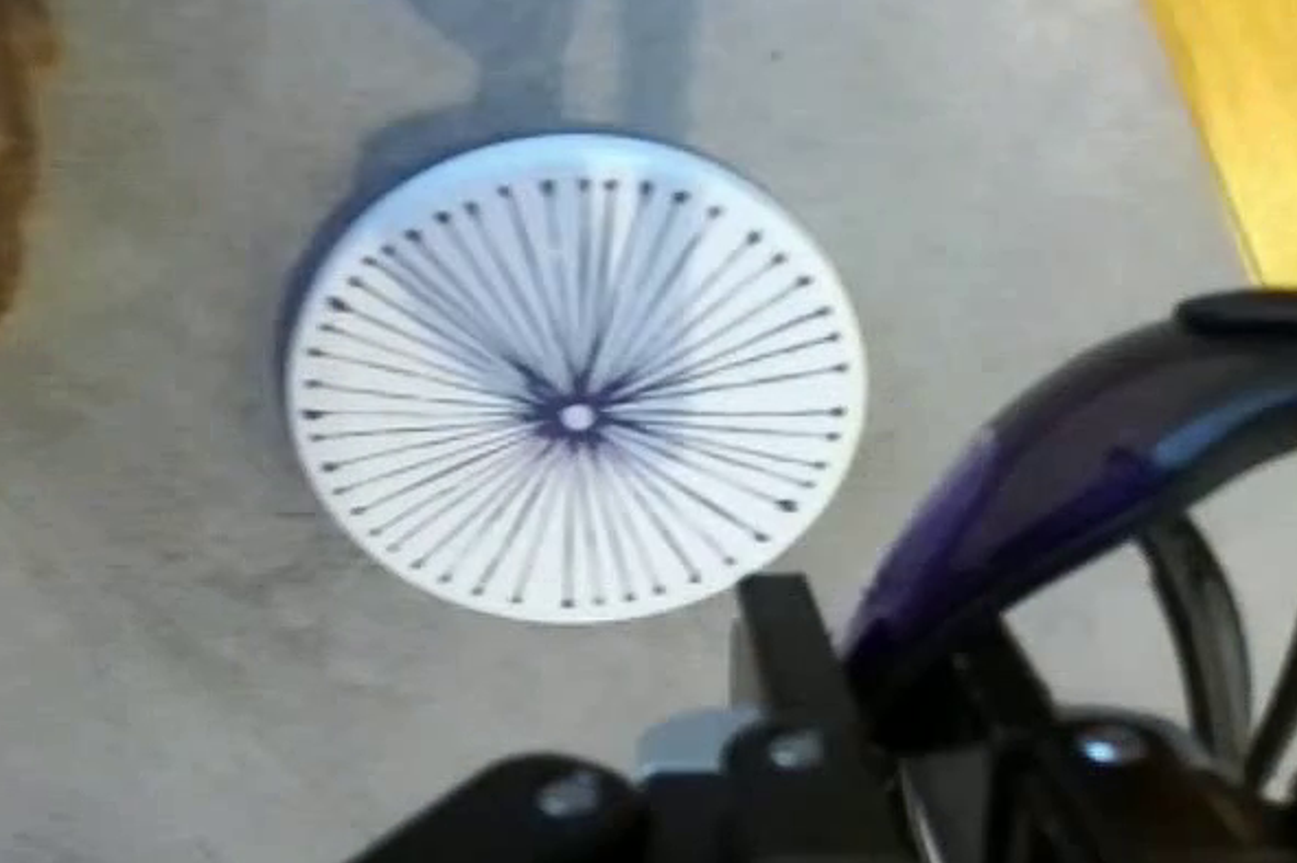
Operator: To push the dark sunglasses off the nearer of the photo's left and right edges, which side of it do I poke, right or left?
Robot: Left.
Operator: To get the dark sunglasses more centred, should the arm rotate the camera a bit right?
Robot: Yes.
